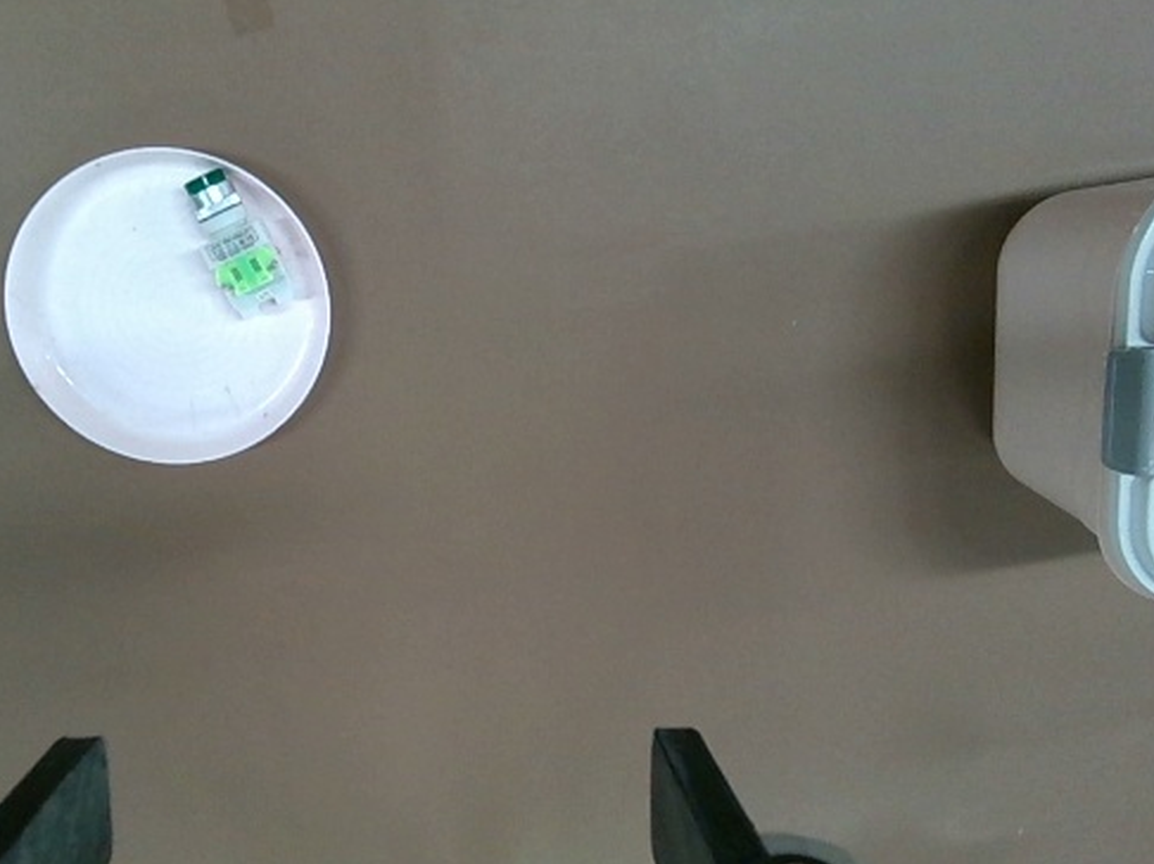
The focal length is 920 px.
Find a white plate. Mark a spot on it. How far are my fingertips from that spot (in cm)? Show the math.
Where the fingertips would meet: at (386, 752), depth ≈ 16.4 cm
White plate: at (129, 335), depth ≈ 55.0 cm
Forward = object depth - fingertip depth = 55.0 - 16.4 = 38.6 cm
Right of the fingertips ≈ -17.8 cm
Down from the fingertips ≈ -10.3 cm
Straight-line distance = √(forward² + right² + down²) = √(38.6² + (-17.8)² + (-10.3)²) = 43.7 cm
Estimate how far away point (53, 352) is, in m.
0.546
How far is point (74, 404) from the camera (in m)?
0.551
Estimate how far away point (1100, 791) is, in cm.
70.4
